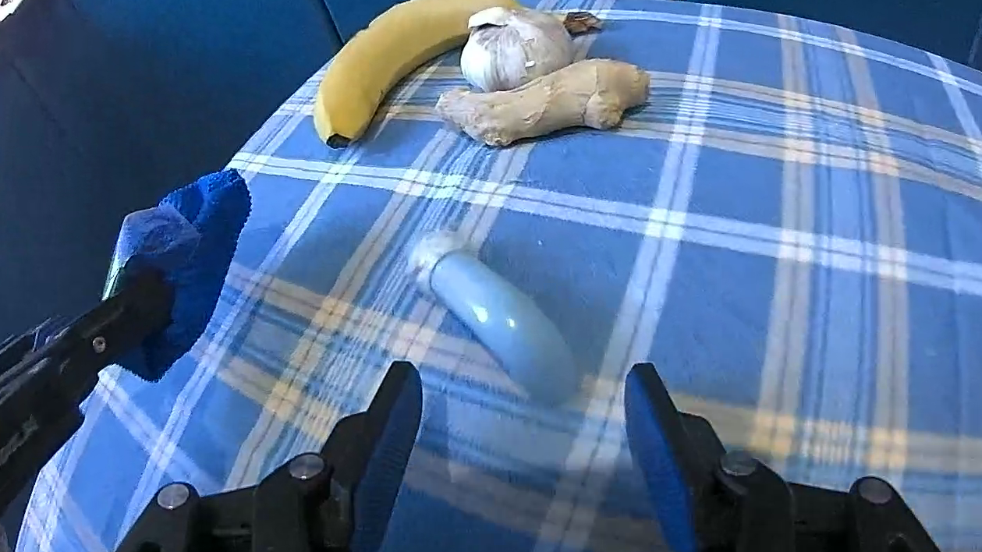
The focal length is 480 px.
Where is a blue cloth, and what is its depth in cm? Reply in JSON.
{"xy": [866, 256], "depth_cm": 13.7}
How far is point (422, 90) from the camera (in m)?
0.250
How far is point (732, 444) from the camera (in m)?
0.115
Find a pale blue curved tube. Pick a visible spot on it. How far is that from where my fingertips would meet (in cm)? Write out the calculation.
Where the fingertips would meet: pixel (531, 382), depth ≈ 12.9 cm
Pale blue curved tube: pixel (490, 306), depth ≈ 13.3 cm
Forward = object depth - fingertip depth = 13.3 - 12.9 = 0.4 cm
Right of the fingertips ≈ -1.2 cm
Down from the fingertips ≈ -2.1 cm
Distance = √(forward² + right² + down²) = √(0.4² + (-1.2)² + (-2.1)²) = 2.5 cm
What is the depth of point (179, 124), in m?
0.552
